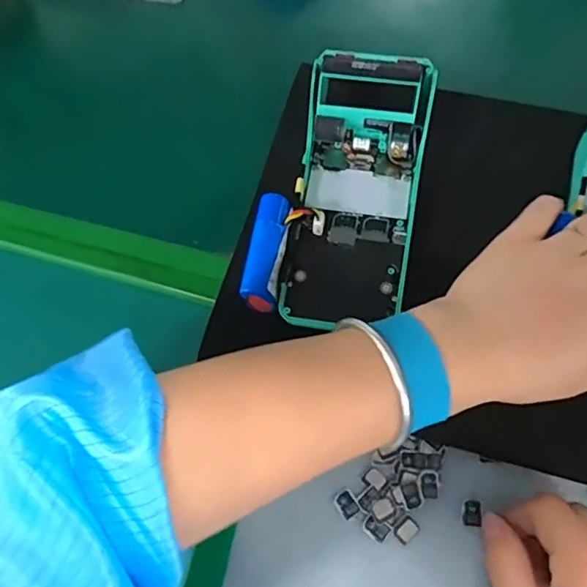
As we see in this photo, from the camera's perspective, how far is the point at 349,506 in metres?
0.321

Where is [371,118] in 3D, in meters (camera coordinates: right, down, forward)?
(0.048, -0.108, 0.335)

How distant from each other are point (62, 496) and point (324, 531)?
178mm

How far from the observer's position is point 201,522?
233 mm

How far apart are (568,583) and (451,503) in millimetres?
81

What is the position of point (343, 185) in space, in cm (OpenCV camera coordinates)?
(3.4, -7.2, 36.3)

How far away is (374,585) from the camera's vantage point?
0.308m

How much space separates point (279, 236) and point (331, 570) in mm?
196

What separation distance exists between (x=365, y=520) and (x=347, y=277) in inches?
5.68

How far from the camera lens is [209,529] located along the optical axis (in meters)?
0.238

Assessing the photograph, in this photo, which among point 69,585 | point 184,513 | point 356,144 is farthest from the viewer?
point 356,144

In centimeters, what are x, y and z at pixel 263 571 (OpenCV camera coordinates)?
(-1.7, 16.0, 31.3)

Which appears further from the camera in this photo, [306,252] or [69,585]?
[306,252]

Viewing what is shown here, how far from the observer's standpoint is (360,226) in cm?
35.0

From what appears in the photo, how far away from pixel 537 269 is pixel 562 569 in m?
0.142

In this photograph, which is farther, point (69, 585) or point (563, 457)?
point (563, 457)

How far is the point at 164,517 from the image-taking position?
0.193 metres

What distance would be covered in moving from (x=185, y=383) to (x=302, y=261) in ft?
0.433

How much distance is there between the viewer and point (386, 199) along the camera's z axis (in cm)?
35.5

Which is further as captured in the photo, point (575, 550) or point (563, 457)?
point (563, 457)

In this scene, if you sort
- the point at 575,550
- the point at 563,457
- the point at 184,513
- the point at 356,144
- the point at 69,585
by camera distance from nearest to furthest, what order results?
1. the point at 69,585
2. the point at 184,513
3. the point at 575,550
4. the point at 563,457
5. the point at 356,144

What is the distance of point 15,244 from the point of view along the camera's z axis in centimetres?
40.7

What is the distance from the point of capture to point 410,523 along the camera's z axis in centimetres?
31.7
